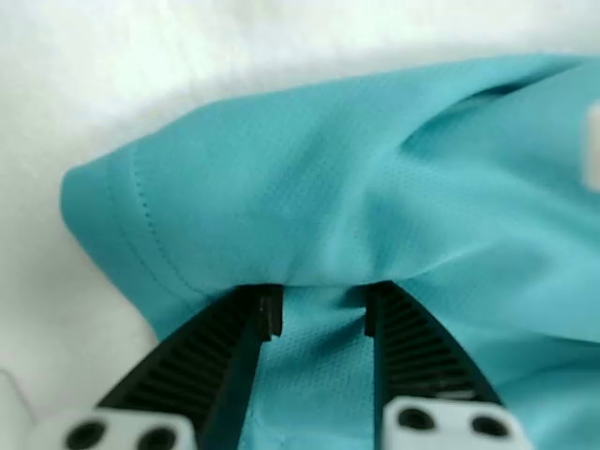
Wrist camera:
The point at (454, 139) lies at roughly 4.7 inches from the camera.
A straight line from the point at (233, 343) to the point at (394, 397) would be 1.5 inches long.
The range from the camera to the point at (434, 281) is 5.4 inches.
